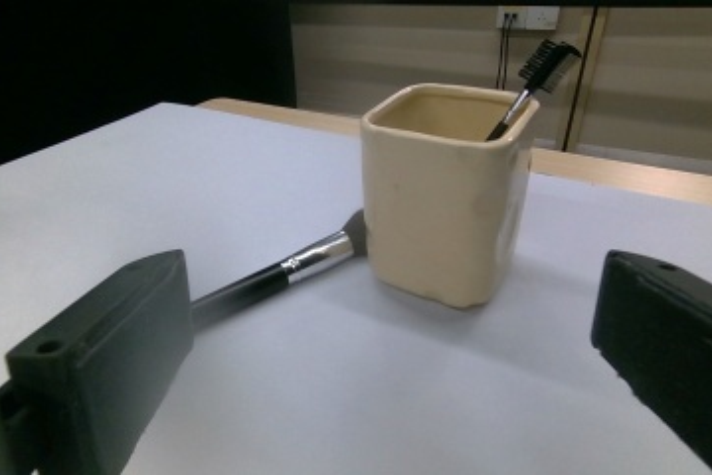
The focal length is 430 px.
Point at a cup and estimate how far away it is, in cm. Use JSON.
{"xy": [445, 179], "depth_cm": 20.8}
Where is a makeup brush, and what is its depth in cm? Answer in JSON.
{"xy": [341, 246], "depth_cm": 29.5}
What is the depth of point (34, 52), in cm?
82.2
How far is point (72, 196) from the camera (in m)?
0.418
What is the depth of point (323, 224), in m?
0.345
